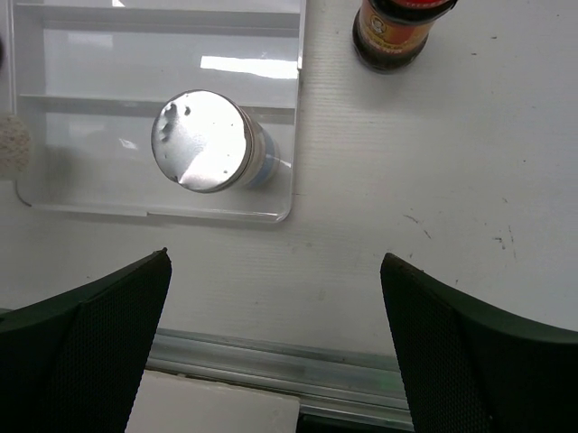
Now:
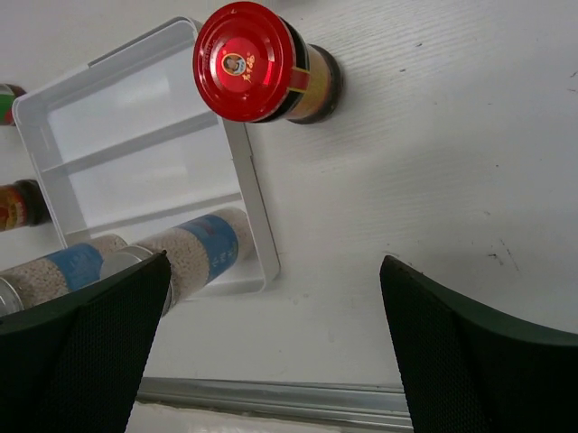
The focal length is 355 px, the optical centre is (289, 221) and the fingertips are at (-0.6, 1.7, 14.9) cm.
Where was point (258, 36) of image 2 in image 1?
out of view
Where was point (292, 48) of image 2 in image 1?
out of view
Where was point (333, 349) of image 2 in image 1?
[320, 309]
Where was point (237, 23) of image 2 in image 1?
out of view
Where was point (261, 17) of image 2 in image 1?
out of view
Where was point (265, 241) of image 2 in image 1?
[292, 174]
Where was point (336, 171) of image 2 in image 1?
[384, 126]
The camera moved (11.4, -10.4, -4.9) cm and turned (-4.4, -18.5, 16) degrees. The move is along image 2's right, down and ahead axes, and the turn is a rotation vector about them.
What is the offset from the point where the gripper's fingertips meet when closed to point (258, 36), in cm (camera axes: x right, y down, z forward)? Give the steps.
In image 1: out of view, so can't triangulate
Depth by eye ≈ 19.6 cm
Right of the camera ≈ -1.7 cm
Down from the camera ≈ -10.4 cm
Offset = (right, down, depth) - fingertips = (-1.7, -10.4, 19.6) - (-0.6, 1.7, 14.9) = (-1.1, -12.1, 4.7) cm
Between the fingers? no
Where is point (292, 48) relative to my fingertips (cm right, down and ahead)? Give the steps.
In image 1: out of view, so can't triangulate
Depth by eye ≈ 19.4 cm
Right of the camera ≈ 0.2 cm
Down from the camera ≈ -9.6 cm
Offset = (right, down, depth) - fingertips = (0.2, -9.6, 19.4) - (-0.6, 1.7, 14.9) = (0.8, -11.3, 4.5) cm
Between the fingers? no
